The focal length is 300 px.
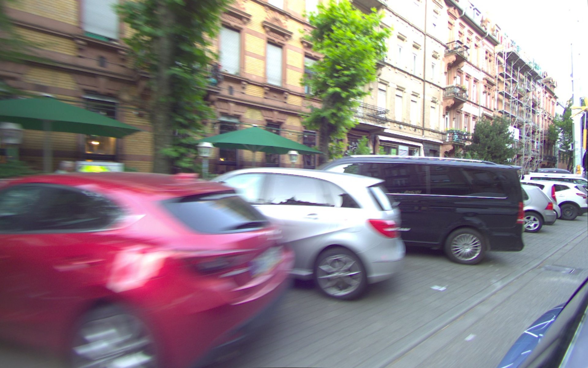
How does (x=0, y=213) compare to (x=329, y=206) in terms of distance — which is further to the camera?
(x=329, y=206)

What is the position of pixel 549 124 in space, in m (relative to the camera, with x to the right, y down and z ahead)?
(42.53, -8.79, 49.77)

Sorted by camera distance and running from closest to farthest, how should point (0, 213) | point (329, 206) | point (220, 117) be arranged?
point (0, 213), point (329, 206), point (220, 117)

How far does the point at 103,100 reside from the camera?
10.2 metres

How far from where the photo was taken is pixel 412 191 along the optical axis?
18.9ft

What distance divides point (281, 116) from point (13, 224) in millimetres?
12741

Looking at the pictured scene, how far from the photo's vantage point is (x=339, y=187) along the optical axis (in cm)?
392

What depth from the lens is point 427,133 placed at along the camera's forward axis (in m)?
23.8

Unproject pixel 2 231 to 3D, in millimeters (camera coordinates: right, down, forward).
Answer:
(-2316, 398, 2446)

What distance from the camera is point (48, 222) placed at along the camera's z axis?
7.65ft

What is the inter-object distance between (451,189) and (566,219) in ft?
35.4

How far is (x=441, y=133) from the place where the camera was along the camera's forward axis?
83.4ft

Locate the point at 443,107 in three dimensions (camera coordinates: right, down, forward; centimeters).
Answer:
(1295, -589, 2561)

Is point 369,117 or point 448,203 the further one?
point 369,117

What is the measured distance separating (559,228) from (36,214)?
13117 mm

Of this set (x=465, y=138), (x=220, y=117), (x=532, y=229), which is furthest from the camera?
(x=465, y=138)

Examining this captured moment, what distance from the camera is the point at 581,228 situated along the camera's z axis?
32.8 feet

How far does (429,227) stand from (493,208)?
111 cm

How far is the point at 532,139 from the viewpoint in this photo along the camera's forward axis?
4173 cm

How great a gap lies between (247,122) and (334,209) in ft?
34.5

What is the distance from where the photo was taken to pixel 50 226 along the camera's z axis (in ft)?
7.59

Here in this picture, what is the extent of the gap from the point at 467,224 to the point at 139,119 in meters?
10.4

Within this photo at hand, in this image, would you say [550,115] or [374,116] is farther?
[550,115]
